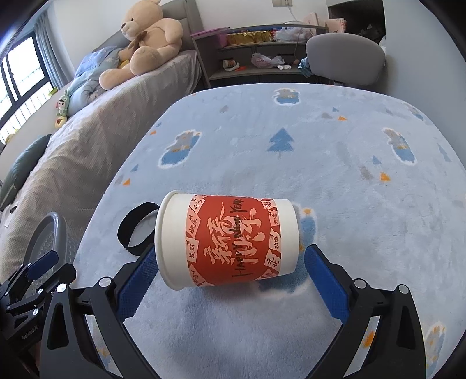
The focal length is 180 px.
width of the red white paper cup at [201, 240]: 2.1 in
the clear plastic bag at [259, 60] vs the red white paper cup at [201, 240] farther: the clear plastic bag
